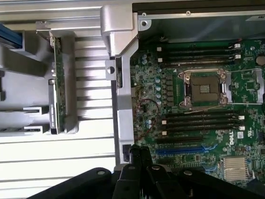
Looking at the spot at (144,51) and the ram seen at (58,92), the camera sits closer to the ram seen at (58,92).
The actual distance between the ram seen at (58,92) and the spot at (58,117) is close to 4cm.
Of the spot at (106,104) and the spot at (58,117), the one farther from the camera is the spot at (106,104).
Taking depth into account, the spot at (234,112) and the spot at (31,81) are 40cm apart.
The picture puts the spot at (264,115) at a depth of 37cm.
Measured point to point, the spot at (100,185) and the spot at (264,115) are 39cm apart.
